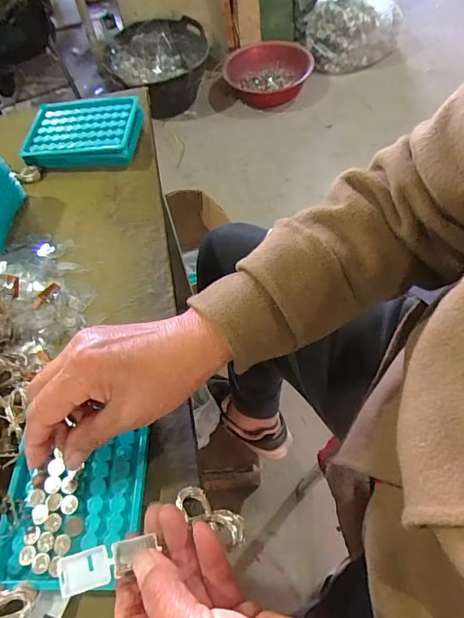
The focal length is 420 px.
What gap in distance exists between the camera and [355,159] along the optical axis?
152.1 cm

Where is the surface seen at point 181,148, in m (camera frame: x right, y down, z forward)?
(-0.186, -0.593, 1.560)

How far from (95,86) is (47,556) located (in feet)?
6.545

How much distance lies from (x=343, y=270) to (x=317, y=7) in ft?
5.851

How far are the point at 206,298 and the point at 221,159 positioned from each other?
4.463 feet

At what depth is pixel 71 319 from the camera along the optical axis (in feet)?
1.246

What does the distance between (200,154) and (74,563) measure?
1.496m

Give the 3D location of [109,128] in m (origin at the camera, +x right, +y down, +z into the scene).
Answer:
(-0.142, -0.208, 0.486)

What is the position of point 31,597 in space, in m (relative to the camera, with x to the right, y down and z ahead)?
(-0.121, 0.174, 0.255)

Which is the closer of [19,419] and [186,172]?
[19,419]

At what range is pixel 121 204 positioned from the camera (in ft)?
1.486

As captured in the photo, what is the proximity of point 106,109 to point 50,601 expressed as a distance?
0.483 metres

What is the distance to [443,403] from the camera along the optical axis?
0.723 feet

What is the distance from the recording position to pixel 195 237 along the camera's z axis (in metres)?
1.179

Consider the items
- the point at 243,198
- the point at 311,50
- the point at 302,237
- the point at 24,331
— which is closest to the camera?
the point at 302,237

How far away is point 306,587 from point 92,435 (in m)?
0.775

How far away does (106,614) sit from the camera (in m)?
0.261

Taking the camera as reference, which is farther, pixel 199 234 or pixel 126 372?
pixel 199 234

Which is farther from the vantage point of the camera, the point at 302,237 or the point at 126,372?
the point at 302,237

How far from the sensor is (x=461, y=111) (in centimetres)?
24.9

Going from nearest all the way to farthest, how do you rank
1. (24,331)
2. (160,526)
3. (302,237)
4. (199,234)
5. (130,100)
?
(160,526) < (302,237) < (24,331) < (130,100) < (199,234)

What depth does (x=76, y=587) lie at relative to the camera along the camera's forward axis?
230 millimetres

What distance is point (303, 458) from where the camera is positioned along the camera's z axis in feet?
3.098
